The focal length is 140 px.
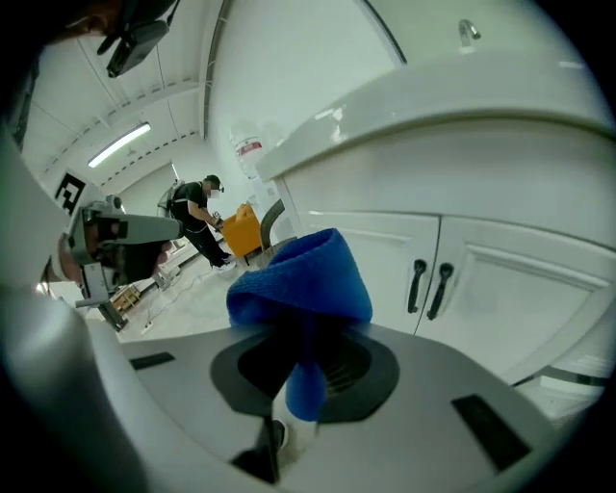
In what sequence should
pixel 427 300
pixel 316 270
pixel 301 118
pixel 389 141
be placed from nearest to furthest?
pixel 316 270
pixel 389 141
pixel 427 300
pixel 301 118

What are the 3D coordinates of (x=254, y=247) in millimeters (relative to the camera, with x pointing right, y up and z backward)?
(-669, -55, -1737)

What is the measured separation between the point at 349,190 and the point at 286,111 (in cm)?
103.3

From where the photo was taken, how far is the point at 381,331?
0.069 m

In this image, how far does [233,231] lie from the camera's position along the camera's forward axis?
61.97 inches

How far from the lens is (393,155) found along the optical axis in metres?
0.133

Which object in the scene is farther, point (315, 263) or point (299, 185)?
point (299, 185)

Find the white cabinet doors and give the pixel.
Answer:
(509,289)

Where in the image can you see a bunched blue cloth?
(303, 274)

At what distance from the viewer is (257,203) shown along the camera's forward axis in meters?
1.157

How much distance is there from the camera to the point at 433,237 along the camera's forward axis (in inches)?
5.69

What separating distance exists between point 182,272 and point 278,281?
4.322 meters

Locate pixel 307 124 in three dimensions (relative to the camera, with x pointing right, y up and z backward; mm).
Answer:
(-1, 152, -155)

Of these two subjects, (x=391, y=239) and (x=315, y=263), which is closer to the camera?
(x=315, y=263)

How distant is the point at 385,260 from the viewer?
0.739 ft

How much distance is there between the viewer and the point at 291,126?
33.01 inches

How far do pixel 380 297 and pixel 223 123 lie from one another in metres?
2.624

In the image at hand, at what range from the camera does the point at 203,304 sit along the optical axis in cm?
171.3

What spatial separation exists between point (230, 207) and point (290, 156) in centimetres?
347.4
